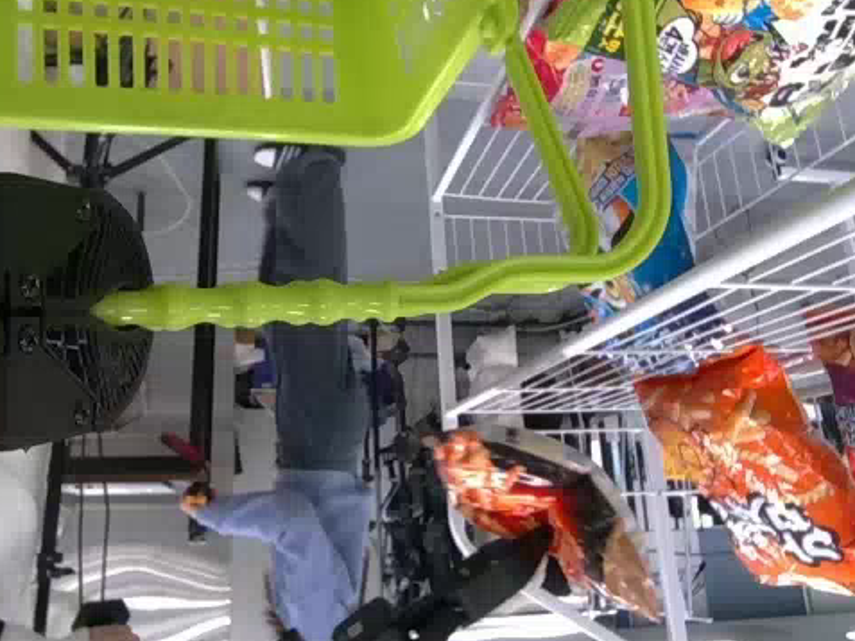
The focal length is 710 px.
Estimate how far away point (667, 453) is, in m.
0.627
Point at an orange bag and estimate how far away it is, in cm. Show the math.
Pixel: (726, 423)
Opposite edges: (692, 374), (842, 591)
Span in pixels = √((842 - 692)² + (591 - 374)²) = 264 px
Real span ≈ 19.7 cm
Depth = focal length × real span / span in pixels = 710 × 19.7 / 264 = 53.0 cm
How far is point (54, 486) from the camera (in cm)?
105.4
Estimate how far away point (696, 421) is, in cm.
56.6
